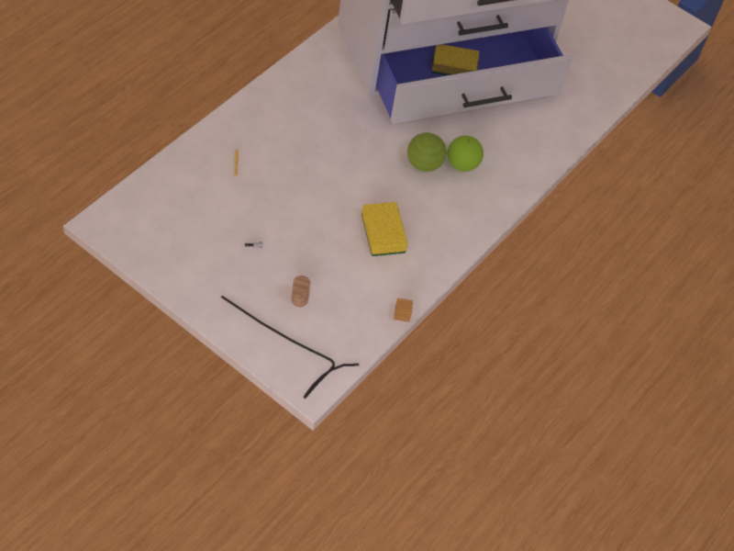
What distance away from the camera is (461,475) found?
339.4 cm

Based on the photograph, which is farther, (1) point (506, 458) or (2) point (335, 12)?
(2) point (335, 12)

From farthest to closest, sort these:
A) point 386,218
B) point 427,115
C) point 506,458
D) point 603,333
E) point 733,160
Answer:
point 733,160
point 603,333
point 506,458
point 427,115
point 386,218

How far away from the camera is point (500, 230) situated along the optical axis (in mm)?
2685

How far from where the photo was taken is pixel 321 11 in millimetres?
4339

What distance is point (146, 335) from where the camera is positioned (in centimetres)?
353.6

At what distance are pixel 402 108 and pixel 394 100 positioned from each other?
2.8cm

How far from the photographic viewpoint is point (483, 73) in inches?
108.89

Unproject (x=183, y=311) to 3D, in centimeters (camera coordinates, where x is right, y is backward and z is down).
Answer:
(-35.2, -248.5, 6.9)

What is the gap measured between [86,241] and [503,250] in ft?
5.25

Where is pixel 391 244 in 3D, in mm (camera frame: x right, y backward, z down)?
(49, -2593, -61)

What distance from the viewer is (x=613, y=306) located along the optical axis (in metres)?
3.76

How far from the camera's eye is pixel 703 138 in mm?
4192

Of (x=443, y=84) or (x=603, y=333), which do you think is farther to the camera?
(x=603, y=333)

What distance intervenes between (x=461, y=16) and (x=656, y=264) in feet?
4.64

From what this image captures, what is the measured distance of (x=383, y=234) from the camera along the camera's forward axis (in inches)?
102.58

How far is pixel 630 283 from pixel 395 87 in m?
1.36
